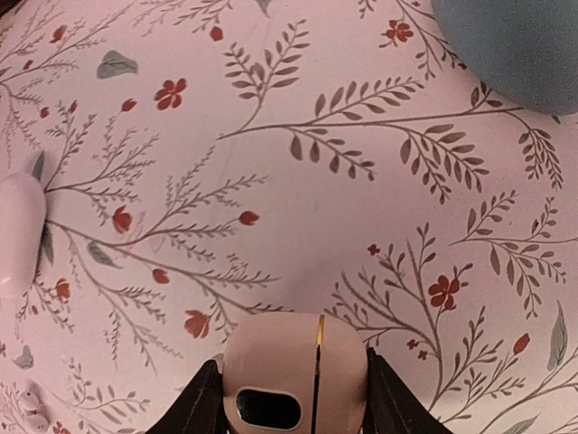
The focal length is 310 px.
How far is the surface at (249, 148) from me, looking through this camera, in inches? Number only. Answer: 4.6
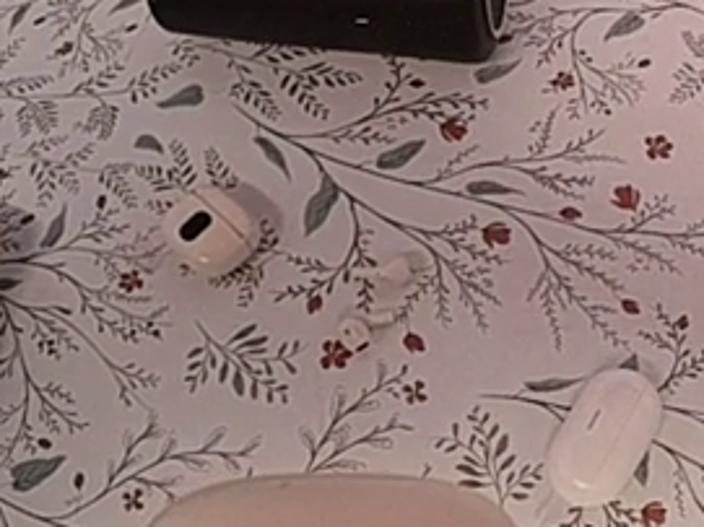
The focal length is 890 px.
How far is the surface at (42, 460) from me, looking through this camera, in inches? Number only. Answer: 17.1
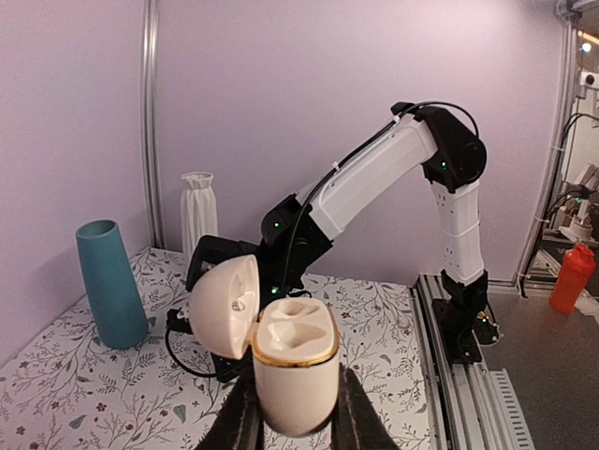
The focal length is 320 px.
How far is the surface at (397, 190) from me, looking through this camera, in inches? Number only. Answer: 28.2
